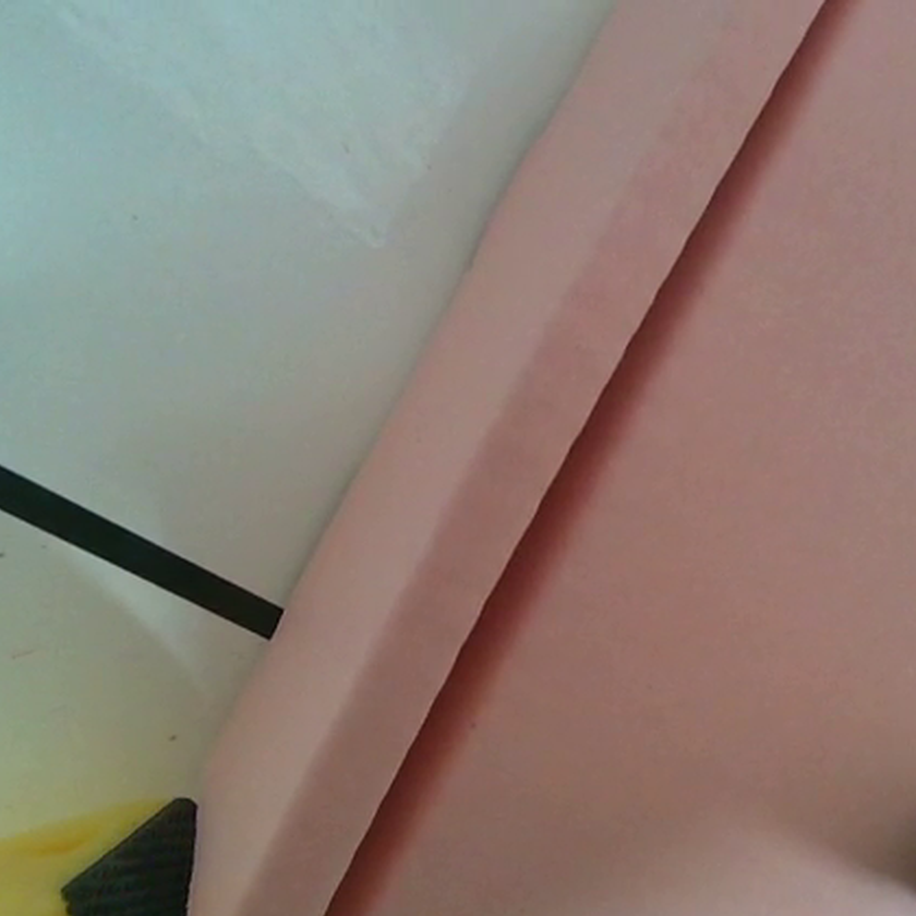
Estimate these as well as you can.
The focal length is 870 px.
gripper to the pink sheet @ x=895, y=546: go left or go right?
right
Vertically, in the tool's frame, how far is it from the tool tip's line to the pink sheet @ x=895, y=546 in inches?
up 1.3
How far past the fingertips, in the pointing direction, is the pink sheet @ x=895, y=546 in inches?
0.2
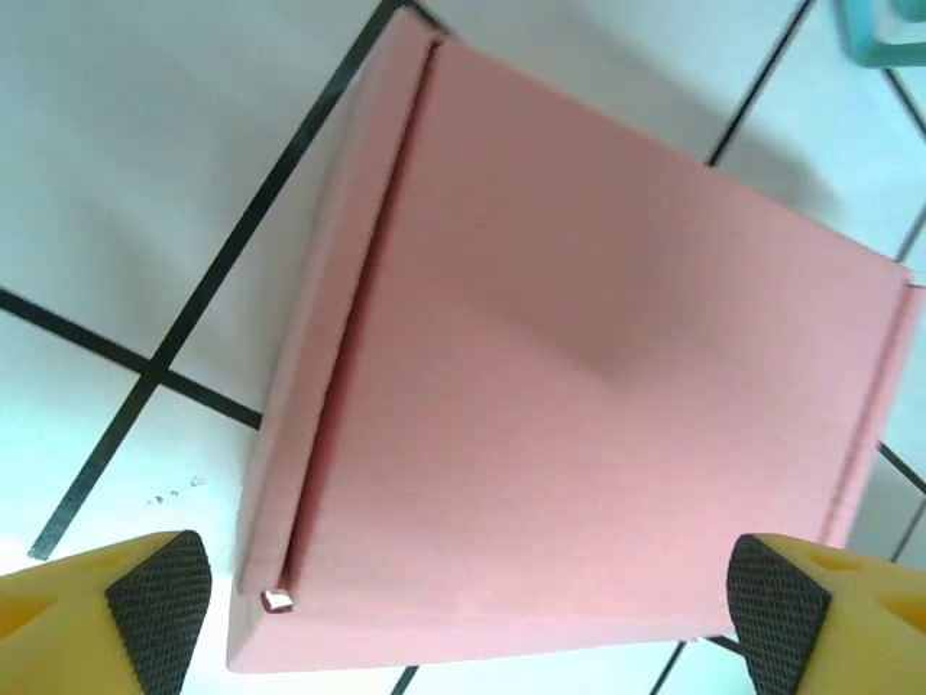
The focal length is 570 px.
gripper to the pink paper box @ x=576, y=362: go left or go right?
right
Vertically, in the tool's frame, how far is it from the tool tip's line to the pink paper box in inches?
up 0.7
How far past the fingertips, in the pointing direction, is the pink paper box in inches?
1.4
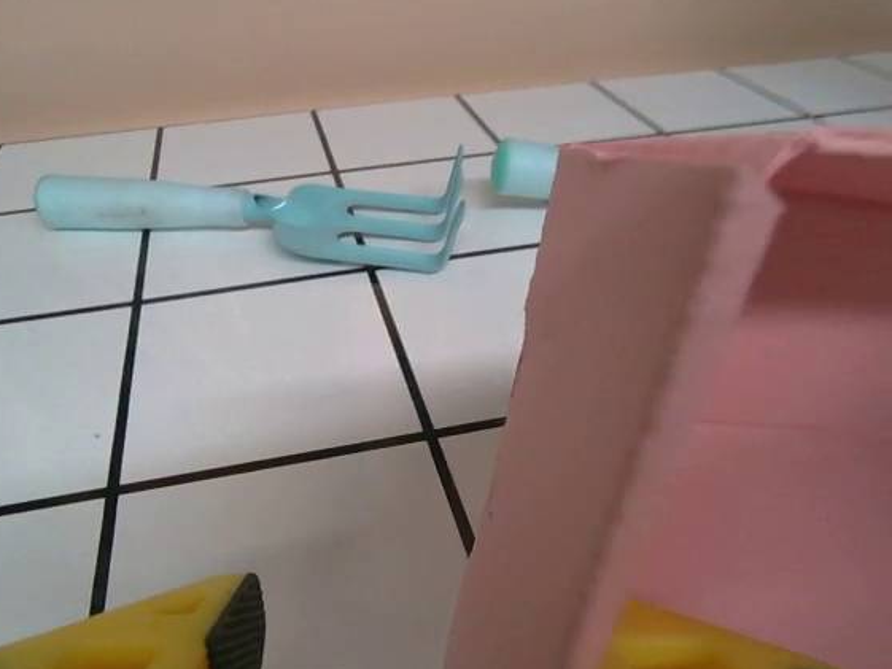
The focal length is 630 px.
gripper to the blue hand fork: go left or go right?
left
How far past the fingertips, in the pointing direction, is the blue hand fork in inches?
8.9
